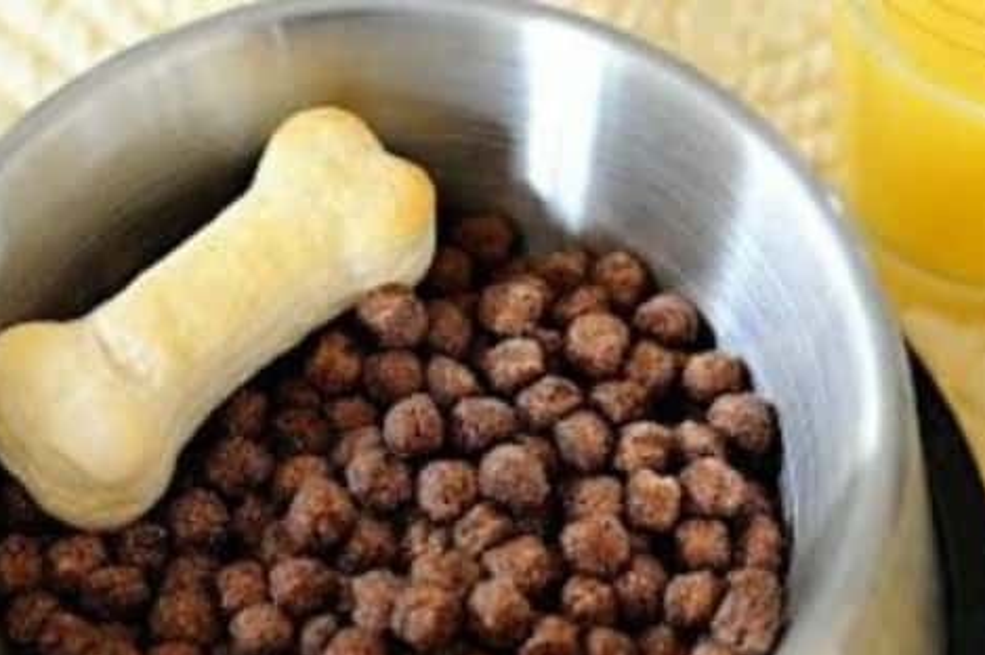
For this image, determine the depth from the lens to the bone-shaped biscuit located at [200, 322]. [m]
0.628 meters
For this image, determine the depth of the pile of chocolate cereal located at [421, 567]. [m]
0.615 meters
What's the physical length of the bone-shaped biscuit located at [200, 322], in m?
0.085 meters
